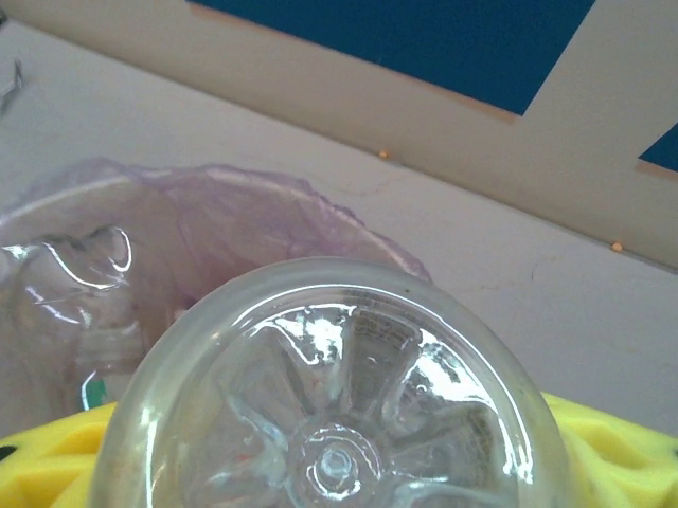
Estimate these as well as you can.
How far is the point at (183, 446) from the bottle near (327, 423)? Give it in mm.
27 mm
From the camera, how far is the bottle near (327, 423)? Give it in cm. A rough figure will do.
8 cm
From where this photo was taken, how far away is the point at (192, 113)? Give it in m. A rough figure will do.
0.59 m
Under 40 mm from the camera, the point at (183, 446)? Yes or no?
no
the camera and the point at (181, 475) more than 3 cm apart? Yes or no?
yes
